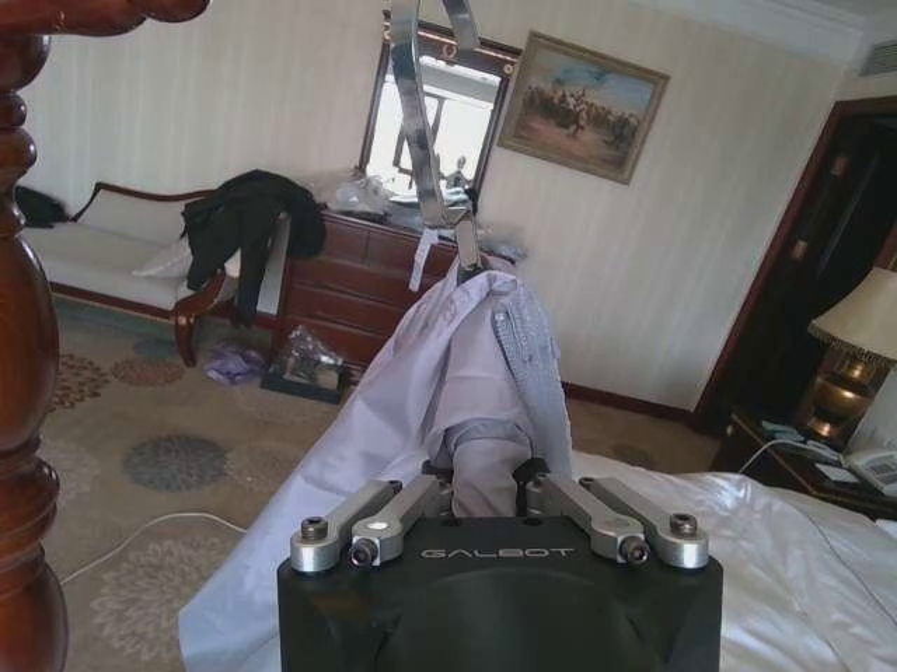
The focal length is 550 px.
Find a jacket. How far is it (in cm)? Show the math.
Location: (231, 220)
Edges: (194, 290), (295, 184)
Span in the image = √((295 - 194)² + (290 - 184)²) = 146 px
Actual span ≈ 70.1 cm
Distance = focal length · actual span / span in the image = 550 · 70.1 / 146 = 264.1 cm
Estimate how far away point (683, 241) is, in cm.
338.9
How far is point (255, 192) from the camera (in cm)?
254.0
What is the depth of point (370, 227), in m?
2.84
